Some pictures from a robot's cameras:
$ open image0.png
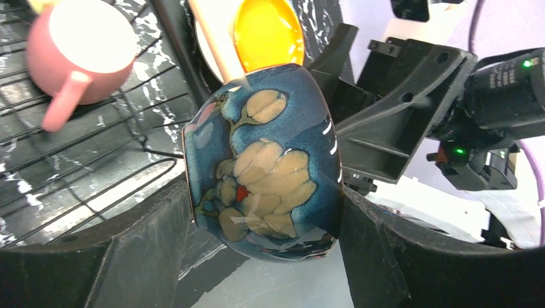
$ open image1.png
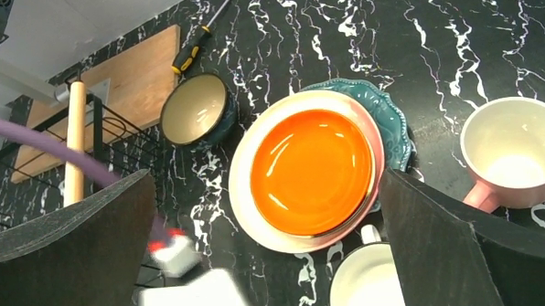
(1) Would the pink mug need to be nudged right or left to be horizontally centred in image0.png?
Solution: Right.
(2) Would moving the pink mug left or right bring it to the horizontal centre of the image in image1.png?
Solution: Left.
